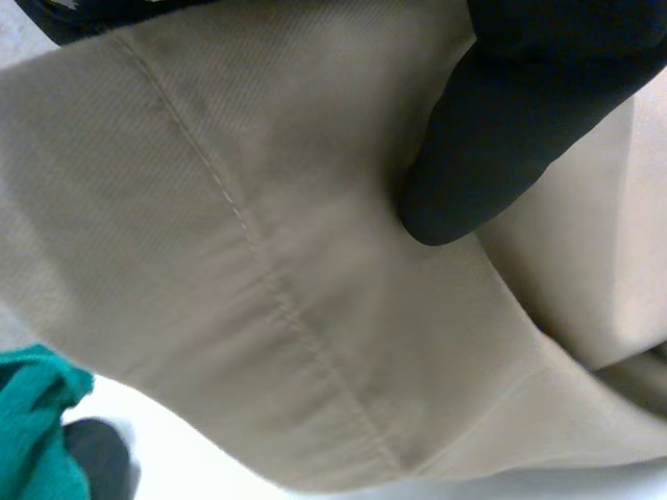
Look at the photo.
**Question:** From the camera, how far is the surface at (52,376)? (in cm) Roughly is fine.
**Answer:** 28cm or so.

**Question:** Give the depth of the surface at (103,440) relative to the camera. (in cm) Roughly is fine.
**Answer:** 28cm, roughly.

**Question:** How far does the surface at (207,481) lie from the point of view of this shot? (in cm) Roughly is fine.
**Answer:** Approximately 27cm.

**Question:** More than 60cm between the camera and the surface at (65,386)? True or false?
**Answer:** false

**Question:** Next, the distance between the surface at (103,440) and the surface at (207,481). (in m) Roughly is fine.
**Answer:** Roughly 0.08m in a straight line.

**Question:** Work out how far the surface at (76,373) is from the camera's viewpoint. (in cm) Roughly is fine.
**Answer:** Roughly 29cm.

